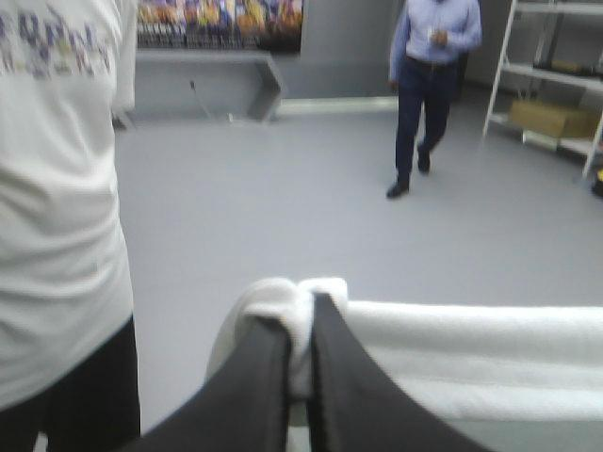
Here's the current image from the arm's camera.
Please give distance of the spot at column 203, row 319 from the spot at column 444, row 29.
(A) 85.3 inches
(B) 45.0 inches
(A)
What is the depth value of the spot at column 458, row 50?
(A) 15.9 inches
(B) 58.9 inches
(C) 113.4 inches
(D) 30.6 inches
(C)
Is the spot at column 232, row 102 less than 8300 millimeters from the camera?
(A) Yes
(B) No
(A)
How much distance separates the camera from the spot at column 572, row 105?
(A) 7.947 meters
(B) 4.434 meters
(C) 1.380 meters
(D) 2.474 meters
(B)
